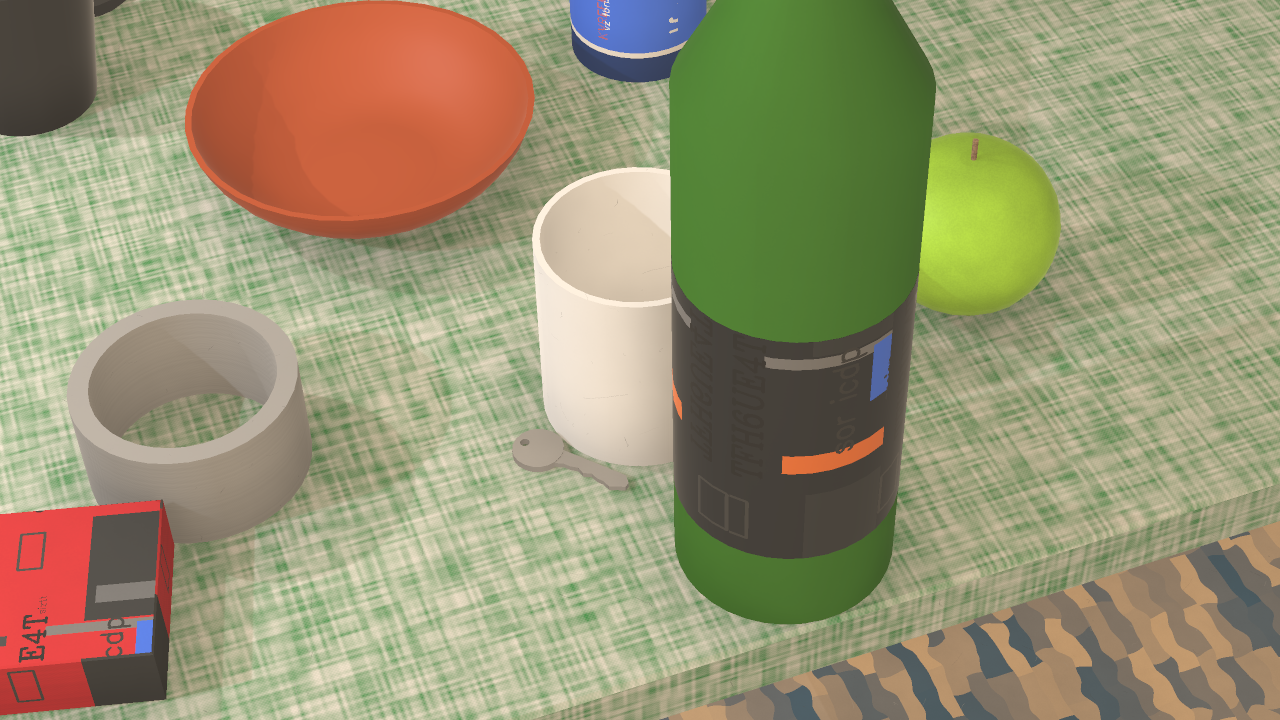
sensor-to-key at (554, 454) distance (cm) ... 94.0
direct distance the key at (554, 454)–the bowl at (360, 117) (cm) ... 24.4
range to the bowl at (360, 117) (cm) ... 109.7
pixel (11, 689) depth estimate (cm) ... 84.4
distance to pixel (661, 217) minus distance to pixel (848, 249) (cm) ... 20.5
pixel (23, 640) distance from lens (cm) ... 84.3
